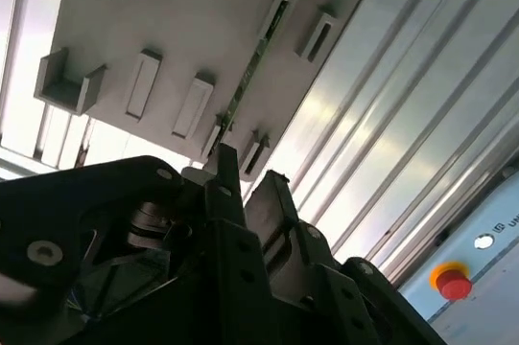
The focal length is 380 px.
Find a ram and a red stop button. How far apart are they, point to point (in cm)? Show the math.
Ram: at (252, 61), depth ~ 30.8 cm
Red stop button: at (453, 281), depth ~ 36.1 cm
Difference across the image ~ 27.4 cm
Depth difference = 36.1 - 30.8 = 5.3 cm
Distance = sqrt(difference across the image**2 + depth difference**2) = sqrt(27.4**2 + 5.3**2) = 27.9 cm
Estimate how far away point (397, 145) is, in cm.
34.7
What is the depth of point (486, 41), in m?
0.300
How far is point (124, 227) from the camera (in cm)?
10.8
